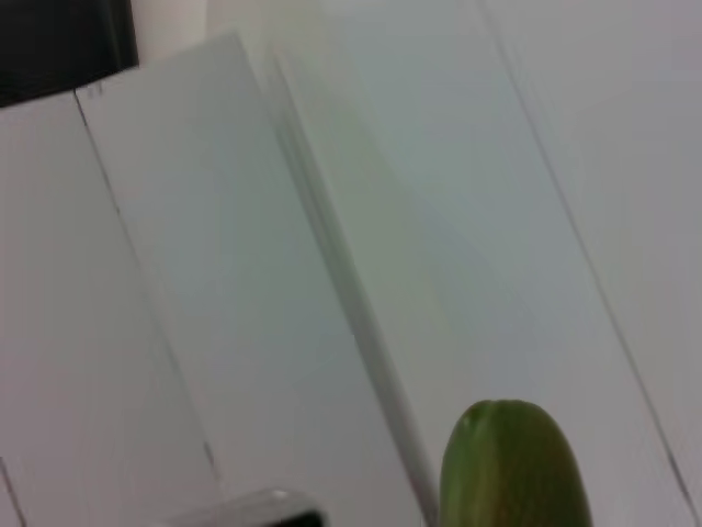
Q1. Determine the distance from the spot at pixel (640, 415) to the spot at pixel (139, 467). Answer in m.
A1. Measured point to point, the spot at pixel (640, 415) and the spot at pixel (139, 467) are 1.01 metres apart.

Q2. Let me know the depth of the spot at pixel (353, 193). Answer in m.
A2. The spot at pixel (353, 193) lies at roughly 1.09 metres from the camera.

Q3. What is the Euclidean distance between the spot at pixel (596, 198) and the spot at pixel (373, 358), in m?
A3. Between the spot at pixel (596, 198) and the spot at pixel (373, 358), the distance is 0.81 metres.

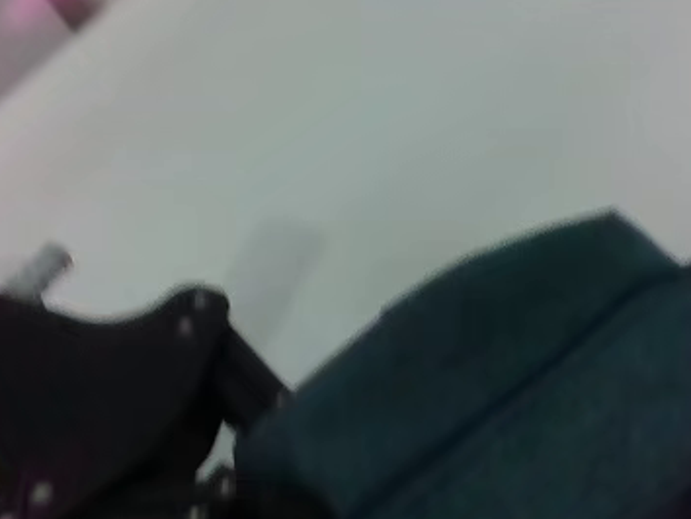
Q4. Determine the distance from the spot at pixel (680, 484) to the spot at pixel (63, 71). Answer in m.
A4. Measured point to point, the spot at pixel (680, 484) and the spot at pixel (63, 71) are 0.62 metres apart.

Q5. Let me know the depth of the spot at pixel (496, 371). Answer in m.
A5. The spot at pixel (496, 371) lies at roughly 0.27 metres from the camera.

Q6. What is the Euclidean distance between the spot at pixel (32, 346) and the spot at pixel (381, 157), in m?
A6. Between the spot at pixel (32, 346) and the spot at pixel (381, 157), the distance is 0.30 metres.

